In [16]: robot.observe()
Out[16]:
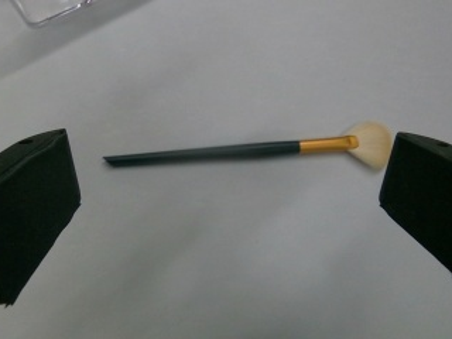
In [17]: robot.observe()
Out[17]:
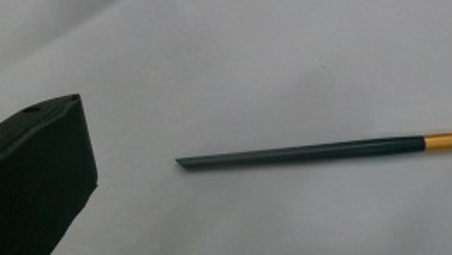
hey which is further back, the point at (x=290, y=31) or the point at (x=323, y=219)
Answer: the point at (x=290, y=31)
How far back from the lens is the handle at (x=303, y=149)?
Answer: 16.3 cm
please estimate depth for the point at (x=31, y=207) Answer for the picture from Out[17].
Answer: 7.0 cm
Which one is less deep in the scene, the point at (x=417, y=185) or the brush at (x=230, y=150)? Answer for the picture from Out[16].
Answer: the point at (x=417, y=185)
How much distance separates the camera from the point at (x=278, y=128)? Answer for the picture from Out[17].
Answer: 16.8 cm
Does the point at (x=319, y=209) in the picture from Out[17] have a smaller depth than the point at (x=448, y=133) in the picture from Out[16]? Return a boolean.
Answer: true
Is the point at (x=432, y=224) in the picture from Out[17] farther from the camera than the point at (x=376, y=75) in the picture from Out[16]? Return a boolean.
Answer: false
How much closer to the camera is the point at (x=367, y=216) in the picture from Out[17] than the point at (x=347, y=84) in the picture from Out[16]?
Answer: 4.9 cm
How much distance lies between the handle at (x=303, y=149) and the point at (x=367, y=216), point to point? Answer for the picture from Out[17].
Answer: 4.0 cm
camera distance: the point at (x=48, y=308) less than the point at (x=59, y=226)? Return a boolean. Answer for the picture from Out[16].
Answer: false
